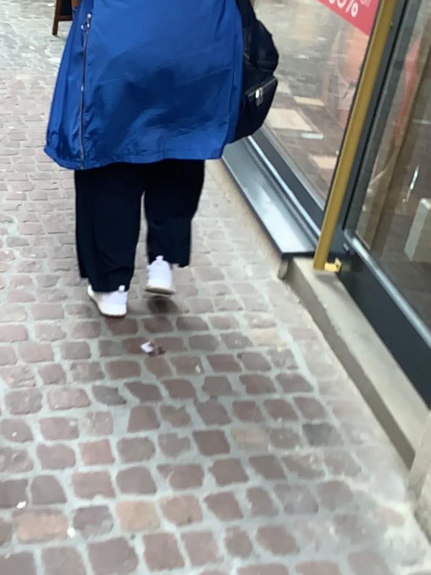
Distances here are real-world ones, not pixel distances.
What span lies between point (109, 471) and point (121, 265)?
2.73 ft

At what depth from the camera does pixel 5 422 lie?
87.3 inches

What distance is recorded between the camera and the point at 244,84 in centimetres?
240

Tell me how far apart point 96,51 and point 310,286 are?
117 centimetres

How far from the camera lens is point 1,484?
202 cm

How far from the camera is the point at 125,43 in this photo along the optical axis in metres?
2.21

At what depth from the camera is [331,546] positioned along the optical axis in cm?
199

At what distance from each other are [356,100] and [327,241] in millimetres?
496

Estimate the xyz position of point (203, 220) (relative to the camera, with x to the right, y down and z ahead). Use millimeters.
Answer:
(-48, -275, 3571)

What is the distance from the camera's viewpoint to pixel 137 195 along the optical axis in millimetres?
2604

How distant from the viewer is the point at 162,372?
2.51m

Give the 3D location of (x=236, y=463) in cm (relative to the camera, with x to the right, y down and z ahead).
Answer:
(5, 43, 219)

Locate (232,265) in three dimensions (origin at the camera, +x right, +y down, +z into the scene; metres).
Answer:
(0.06, -0.08, 3.20)

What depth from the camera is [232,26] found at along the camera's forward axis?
2303 mm

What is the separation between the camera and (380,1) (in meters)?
2.59
